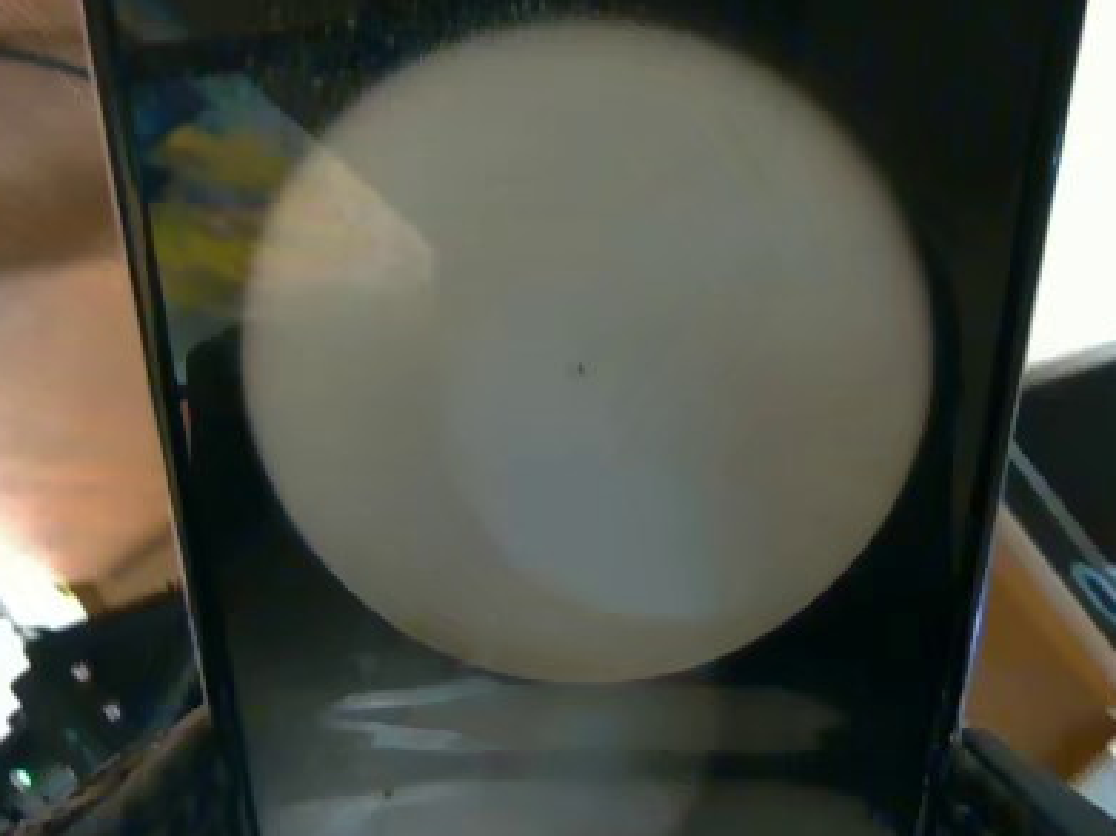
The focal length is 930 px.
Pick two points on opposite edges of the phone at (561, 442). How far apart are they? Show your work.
Physical size ~ 7.3 cm
Opposite edges: (164, 442), (1006, 442)
Size in the image = 1006 - 164 = 842 px
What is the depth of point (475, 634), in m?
0.085
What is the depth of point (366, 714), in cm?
8.9
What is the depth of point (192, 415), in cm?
7.8
